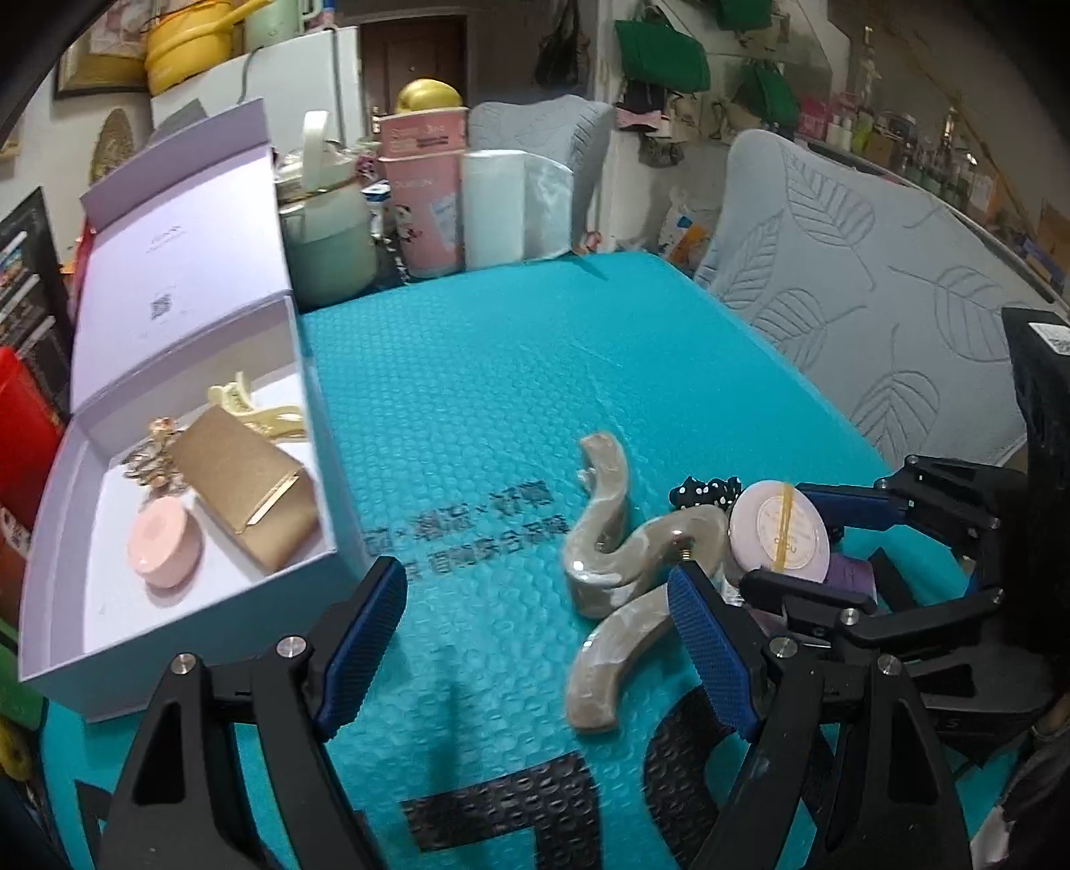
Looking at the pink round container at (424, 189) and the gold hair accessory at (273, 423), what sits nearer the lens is the gold hair accessory.
